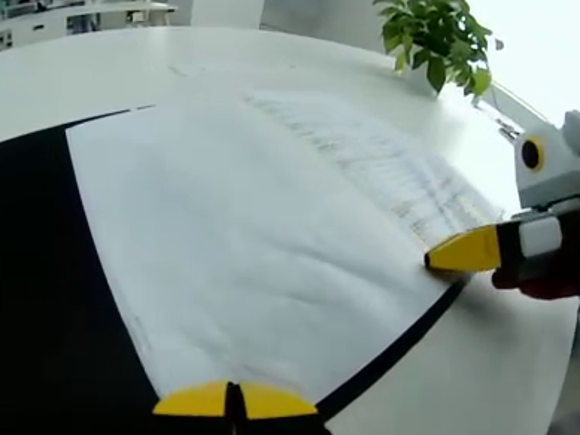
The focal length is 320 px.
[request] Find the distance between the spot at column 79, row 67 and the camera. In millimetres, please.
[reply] Approx. 392 millimetres.
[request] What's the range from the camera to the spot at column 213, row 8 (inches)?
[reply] Approx. 91.2 inches.
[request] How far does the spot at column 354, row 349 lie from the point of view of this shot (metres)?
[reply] Approx. 0.143 metres.
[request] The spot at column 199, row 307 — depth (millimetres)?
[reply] Approx. 140 millimetres.
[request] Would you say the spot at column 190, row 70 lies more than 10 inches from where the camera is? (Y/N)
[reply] Y.
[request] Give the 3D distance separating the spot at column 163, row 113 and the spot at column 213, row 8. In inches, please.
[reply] Approx. 108.3 inches.
